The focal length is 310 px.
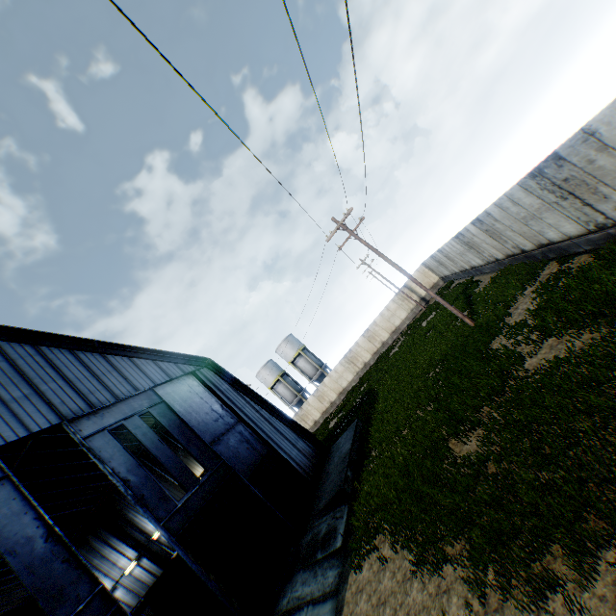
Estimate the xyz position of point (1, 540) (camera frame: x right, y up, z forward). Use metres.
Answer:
(-8.29, -6.29, 8.33)

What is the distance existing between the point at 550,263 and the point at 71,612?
20.9 metres

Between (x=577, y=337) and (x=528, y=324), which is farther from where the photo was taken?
(x=528, y=324)

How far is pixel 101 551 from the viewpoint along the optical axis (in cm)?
2597

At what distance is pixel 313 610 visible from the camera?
971cm

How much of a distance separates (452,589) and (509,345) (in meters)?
8.49

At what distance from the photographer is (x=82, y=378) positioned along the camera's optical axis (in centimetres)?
1439

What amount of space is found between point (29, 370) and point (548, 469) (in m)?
18.0

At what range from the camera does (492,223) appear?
15.0m

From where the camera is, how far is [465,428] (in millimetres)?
9820

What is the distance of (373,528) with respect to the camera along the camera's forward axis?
1025 cm

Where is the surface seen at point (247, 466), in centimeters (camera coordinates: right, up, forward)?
(-323, -851, 1655)

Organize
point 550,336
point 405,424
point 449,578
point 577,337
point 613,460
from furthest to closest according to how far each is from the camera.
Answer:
point 405,424, point 550,336, point 577,337, point 449,578, point 613,460

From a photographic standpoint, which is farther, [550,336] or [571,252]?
[571,252]

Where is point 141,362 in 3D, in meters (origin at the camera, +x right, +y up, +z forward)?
(-9.67, -3.17, 17.94)

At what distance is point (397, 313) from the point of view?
4012cm

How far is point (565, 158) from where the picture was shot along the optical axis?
8430 millimetres

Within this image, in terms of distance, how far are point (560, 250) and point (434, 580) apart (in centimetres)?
1285

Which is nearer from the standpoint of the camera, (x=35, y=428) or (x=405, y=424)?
(x=35, y=428)

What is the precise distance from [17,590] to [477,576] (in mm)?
38091

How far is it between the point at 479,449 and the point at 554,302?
5737mm

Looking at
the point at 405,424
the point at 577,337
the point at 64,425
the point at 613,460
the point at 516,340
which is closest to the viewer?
the point at 613,460

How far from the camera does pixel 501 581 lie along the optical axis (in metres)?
5.32
